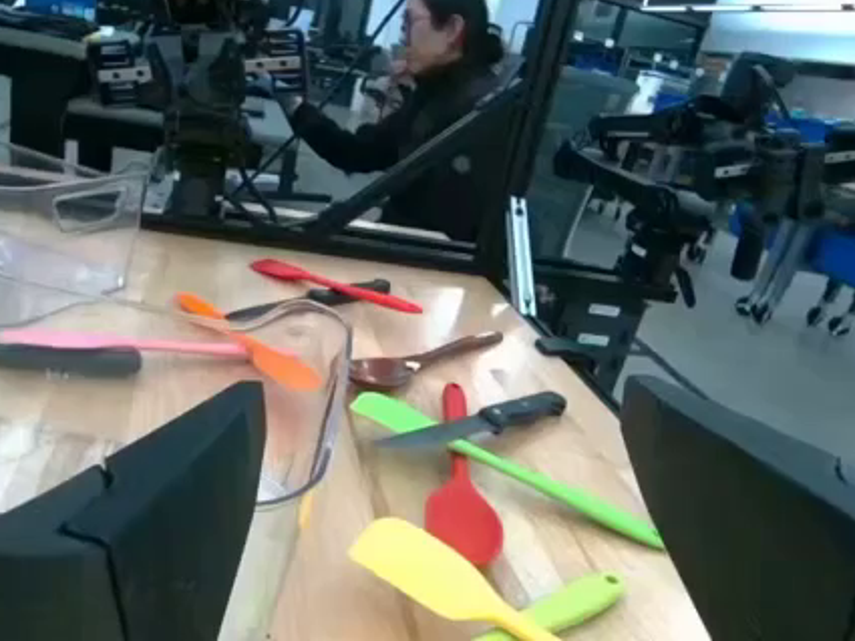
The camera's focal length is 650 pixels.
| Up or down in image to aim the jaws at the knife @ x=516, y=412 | Down |
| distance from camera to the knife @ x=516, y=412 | 45.9 cm |
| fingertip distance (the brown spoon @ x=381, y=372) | 38.1 cm |
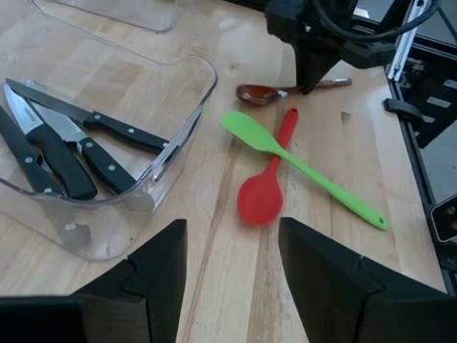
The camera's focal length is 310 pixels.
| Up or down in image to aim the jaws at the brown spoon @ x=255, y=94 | Up |
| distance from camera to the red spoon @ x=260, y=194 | 28.6 cm |
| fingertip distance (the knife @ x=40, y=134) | 24.6 cm |
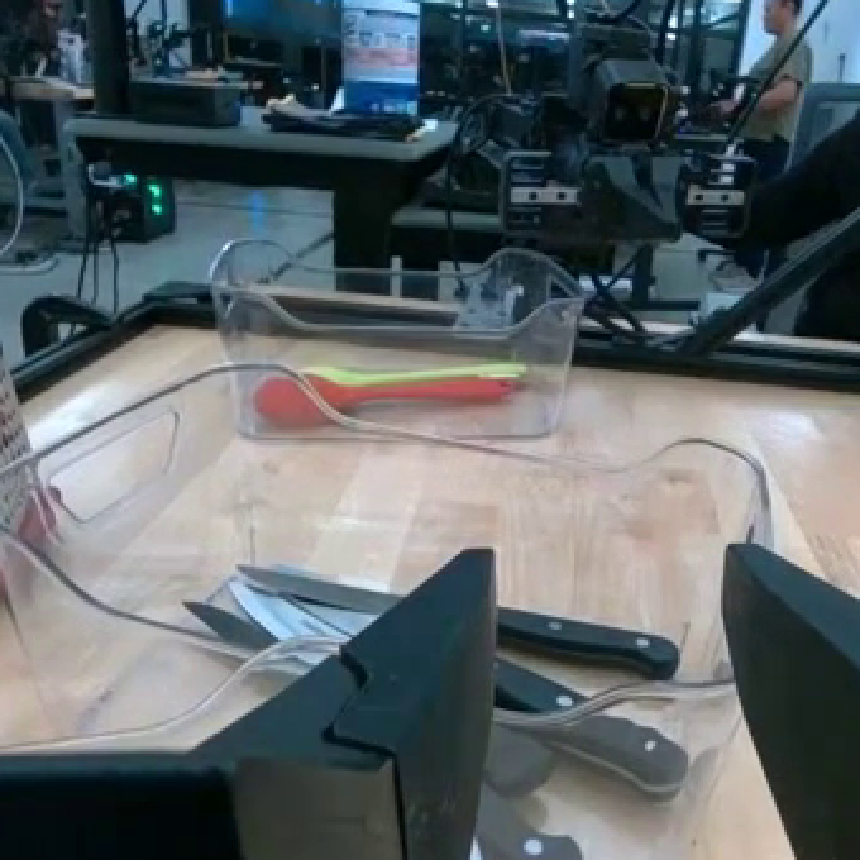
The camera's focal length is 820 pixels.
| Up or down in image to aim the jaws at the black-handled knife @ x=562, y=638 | Down |
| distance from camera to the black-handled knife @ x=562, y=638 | 35.3 cm |
